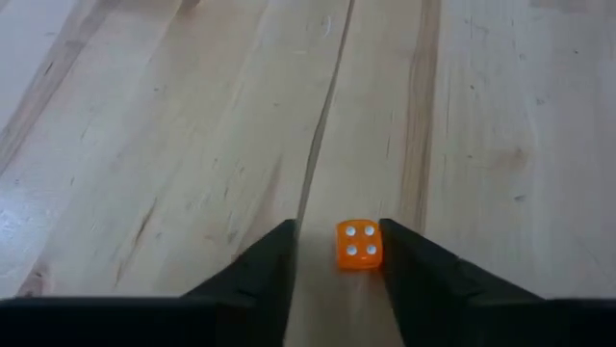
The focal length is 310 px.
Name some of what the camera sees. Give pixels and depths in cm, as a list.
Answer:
- small orange die (358,245): 10.1 cm

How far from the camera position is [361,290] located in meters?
0.10

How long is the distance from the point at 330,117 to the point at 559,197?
0.09m

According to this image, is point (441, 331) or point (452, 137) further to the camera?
point (452, 137)

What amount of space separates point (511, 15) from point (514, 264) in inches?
4.68

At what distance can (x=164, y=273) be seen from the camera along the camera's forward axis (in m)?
0.10

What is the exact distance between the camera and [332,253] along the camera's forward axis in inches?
4.16

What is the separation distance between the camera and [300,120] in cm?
12.6

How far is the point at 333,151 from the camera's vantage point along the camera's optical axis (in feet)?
0.40

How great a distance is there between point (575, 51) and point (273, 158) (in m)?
0.14

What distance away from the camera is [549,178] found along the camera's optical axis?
11.6cm

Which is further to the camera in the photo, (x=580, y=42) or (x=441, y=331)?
(x=580, y=42)

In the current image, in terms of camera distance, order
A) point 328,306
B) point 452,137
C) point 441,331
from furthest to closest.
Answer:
point 452,137
point 328,306
point 441,331

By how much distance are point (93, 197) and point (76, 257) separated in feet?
0.07

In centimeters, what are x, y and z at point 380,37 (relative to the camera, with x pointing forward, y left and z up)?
(14.3, -3.2, 6.4)

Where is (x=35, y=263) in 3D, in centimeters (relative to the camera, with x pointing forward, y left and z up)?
(10.5, 9.4, -3.0)

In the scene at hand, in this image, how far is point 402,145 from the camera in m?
0.12

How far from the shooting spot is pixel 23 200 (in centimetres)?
11.4
